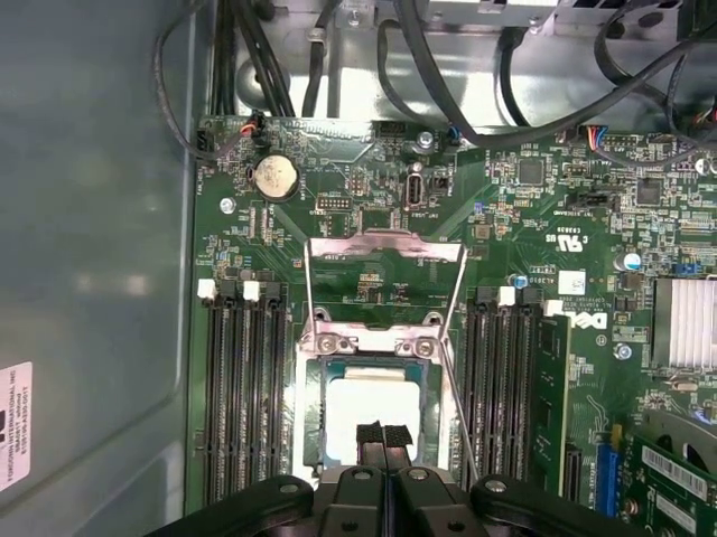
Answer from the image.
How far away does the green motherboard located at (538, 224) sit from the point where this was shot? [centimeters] 21.6 cm.
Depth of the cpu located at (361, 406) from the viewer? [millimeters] 209 mm.
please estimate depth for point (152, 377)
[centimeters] 18.6 cm.
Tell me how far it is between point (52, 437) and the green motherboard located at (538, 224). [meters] 0.210 m.
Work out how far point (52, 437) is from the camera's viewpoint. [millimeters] 125 mm.
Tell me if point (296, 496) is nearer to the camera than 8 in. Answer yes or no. Yes.
